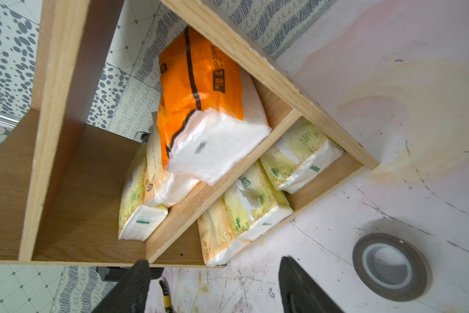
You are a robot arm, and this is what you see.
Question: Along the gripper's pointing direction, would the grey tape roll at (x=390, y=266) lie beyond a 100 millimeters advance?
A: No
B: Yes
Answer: A

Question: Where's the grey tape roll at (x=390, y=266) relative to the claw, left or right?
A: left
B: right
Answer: B

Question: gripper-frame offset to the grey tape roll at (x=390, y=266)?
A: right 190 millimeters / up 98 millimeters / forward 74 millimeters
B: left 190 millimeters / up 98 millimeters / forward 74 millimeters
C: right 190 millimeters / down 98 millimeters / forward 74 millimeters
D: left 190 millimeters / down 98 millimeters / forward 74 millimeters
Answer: C

